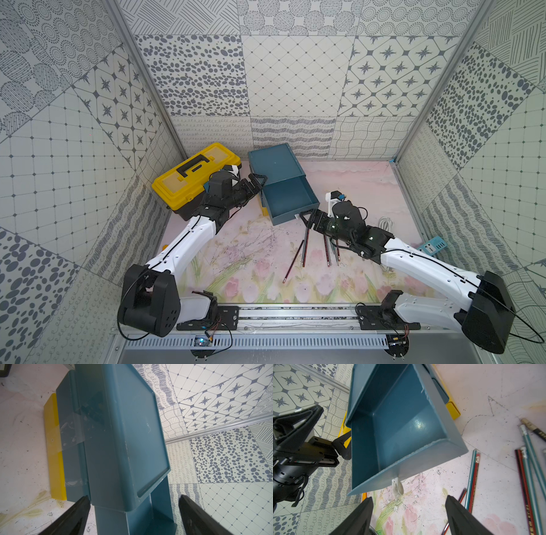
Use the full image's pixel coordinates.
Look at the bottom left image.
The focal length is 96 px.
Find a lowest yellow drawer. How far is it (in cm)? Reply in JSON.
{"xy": [54, 452], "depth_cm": 19.3}
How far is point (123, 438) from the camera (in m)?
0.109
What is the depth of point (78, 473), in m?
0.146
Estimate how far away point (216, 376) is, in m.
0.375
